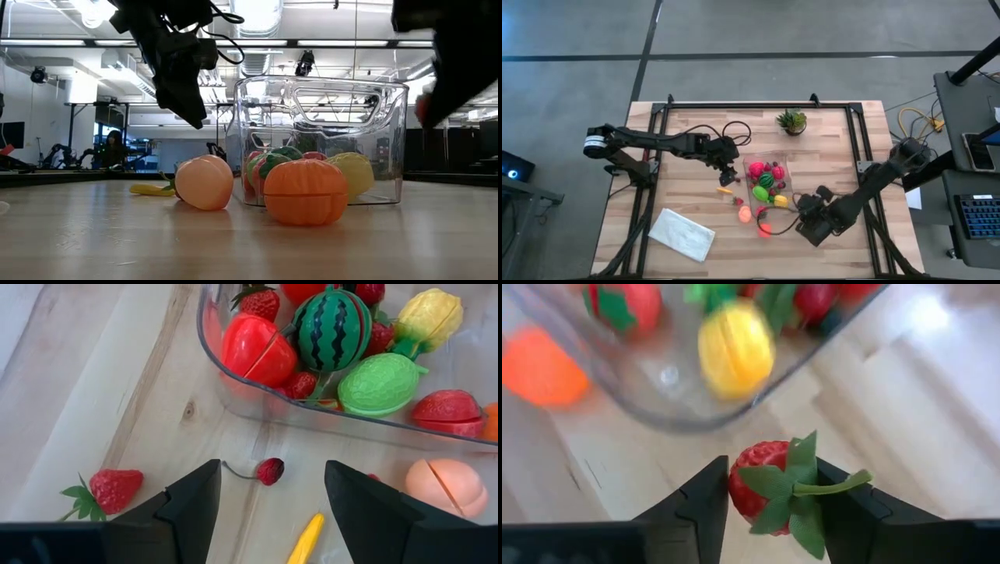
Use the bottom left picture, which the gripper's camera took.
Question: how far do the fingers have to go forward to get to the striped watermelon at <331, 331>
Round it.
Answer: Roughly 9 centimeters ahead of the tips.

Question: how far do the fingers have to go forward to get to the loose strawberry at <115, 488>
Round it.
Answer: Roughly 5 centimeters ahead of the tips.

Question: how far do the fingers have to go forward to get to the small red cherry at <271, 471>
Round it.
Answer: Roughly 8 centimeters ahead of the tips.

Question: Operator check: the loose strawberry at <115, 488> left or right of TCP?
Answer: Left for the loose strawberry at <115, 488>.

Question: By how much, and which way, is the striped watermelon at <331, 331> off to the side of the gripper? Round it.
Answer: Approximately 5 centimeters right.

